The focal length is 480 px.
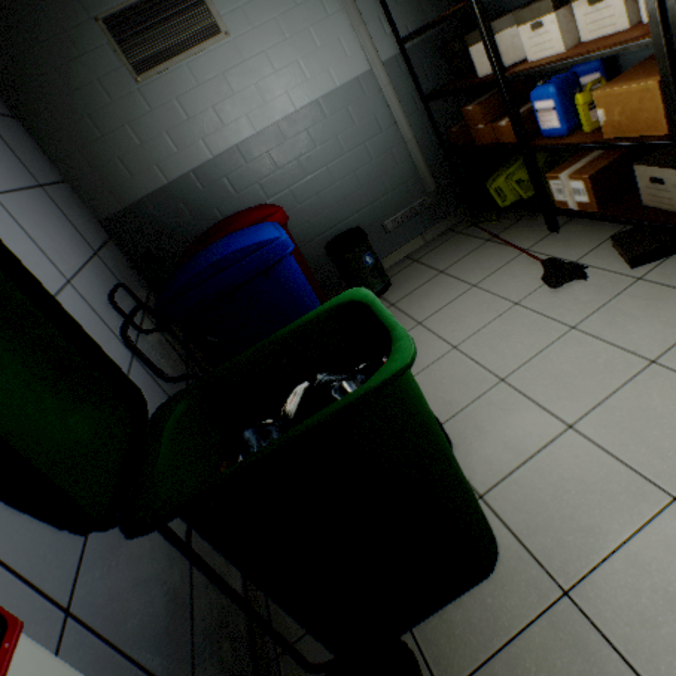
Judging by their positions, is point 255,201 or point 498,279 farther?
point 255,201

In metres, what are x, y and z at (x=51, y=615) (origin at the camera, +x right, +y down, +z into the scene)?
(-0.63, 0.61, 1.17)

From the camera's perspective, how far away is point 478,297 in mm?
3271

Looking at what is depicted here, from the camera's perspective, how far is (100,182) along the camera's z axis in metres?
3.66

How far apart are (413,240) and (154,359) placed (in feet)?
8.60

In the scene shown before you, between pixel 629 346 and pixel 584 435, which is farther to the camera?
pixel 629 346

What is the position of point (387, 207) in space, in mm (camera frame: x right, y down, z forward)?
(480, -1239, 4344)

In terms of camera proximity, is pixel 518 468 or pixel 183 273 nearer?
pixel 518 468

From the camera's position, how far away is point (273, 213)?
10.8ft

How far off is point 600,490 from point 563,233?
2.22m

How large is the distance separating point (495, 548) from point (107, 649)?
1.15 m

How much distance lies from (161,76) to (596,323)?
346 centimetres

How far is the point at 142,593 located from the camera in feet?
4.99

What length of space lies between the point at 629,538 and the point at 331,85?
3.74 m

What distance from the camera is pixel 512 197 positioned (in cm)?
369

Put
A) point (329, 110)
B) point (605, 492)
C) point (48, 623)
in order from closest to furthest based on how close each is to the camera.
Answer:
point (48, 623) < point (605, 492) < point (329, 110)

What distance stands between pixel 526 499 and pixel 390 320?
3.47 ft

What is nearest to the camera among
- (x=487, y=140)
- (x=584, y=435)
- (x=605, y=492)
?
(x=605, y=492)

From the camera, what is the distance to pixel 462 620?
1.69m

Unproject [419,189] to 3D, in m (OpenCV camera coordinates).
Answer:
(0.78, -1.43, 4.37)

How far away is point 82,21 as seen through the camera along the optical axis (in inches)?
129

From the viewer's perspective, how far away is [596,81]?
2.59 m

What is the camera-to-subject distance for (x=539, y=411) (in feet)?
7.22
